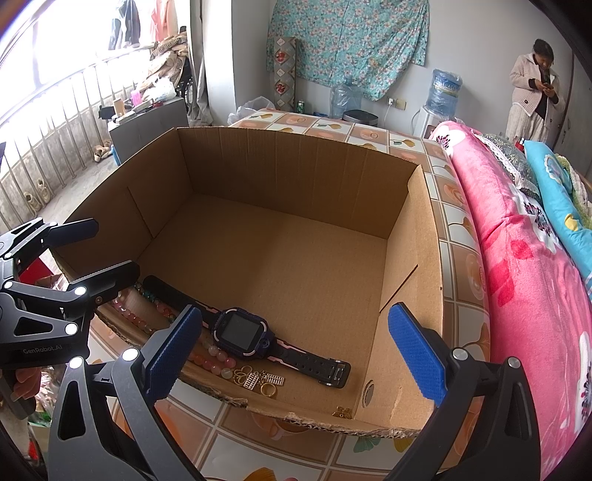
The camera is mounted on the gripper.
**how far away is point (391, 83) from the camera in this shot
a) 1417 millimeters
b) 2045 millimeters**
a

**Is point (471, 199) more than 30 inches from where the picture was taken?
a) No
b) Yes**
a

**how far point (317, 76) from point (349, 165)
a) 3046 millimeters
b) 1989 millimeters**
b

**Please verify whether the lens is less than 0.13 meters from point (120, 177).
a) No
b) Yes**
a

